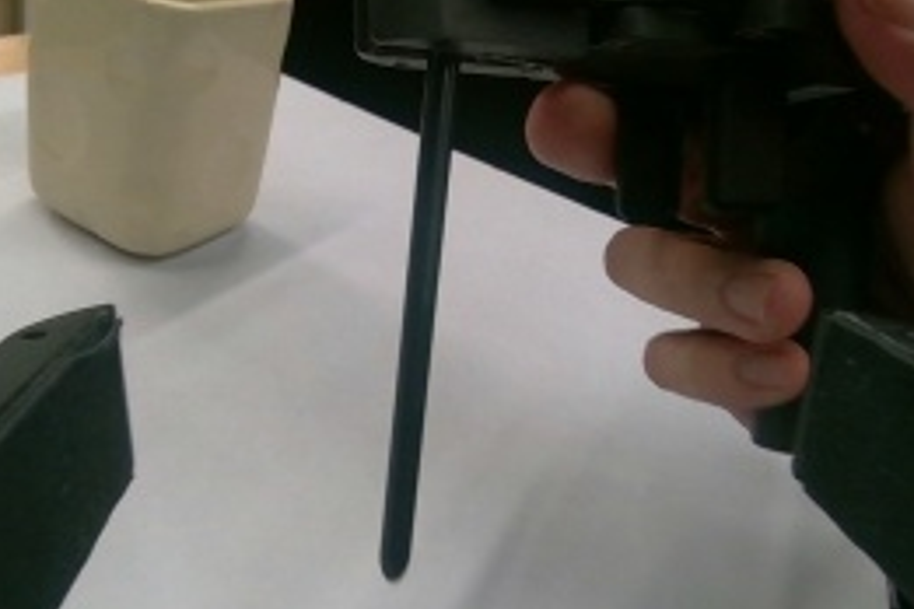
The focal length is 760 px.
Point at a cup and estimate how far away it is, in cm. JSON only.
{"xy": [155, 19], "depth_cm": 26.3}
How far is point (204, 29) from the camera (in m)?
0.272
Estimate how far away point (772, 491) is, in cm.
30.4
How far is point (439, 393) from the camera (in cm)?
30.3
